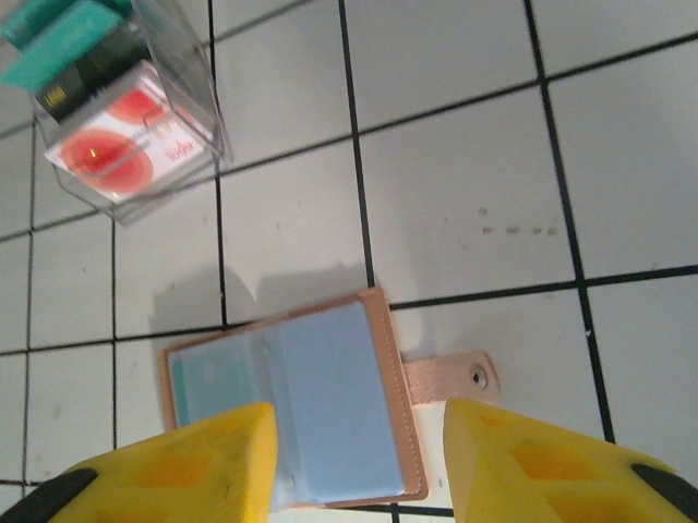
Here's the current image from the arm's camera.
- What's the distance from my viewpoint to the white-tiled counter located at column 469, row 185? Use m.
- Around 0.217m
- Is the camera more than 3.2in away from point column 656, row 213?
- Yes
